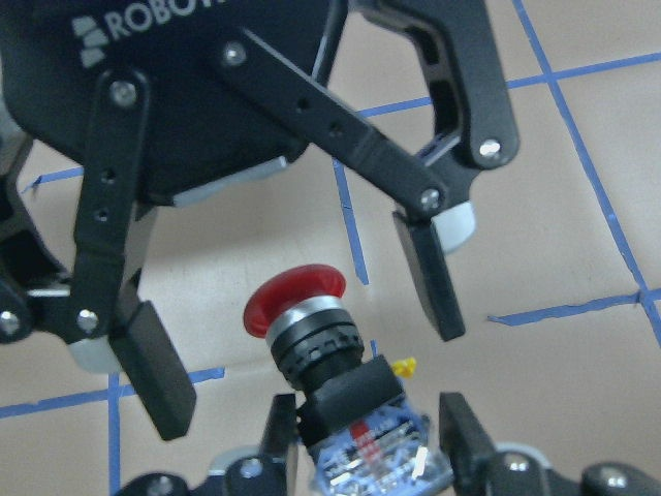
(1) What's the distance from my viewpoint to point (436, 473)?
A. 4.4 inches
B. 6.5 inches
C. 9.7 inches
Solution: A
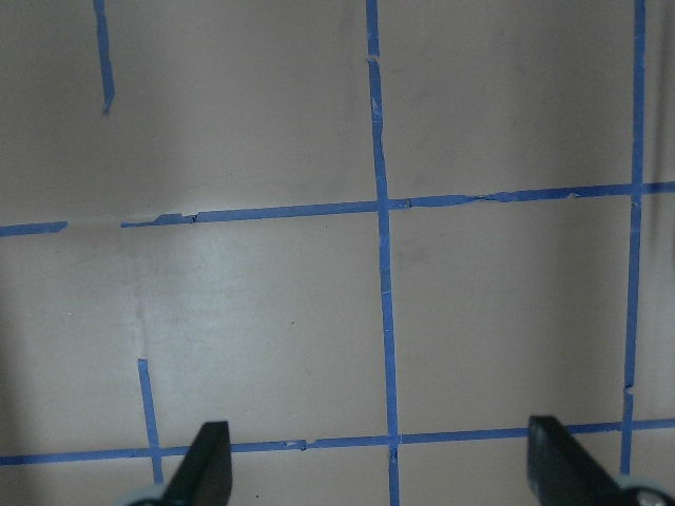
(2) What's the distance from my viewpoint to point (488, 131)?
A. 24.7 inches
B. 34.7 inches
C. 17.7 inches
Solution: C
